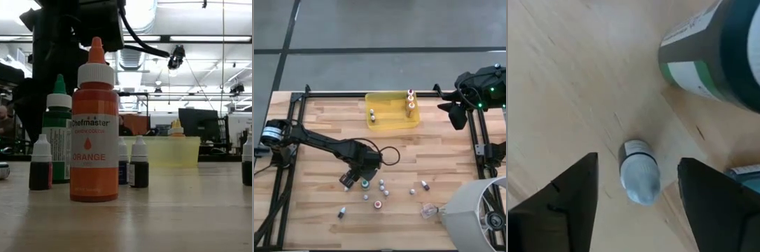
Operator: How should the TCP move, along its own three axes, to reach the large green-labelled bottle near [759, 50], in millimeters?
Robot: right by 16mm; up by 53mm; back by 50mm
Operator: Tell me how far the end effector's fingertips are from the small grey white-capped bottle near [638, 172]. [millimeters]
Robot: around 7mm
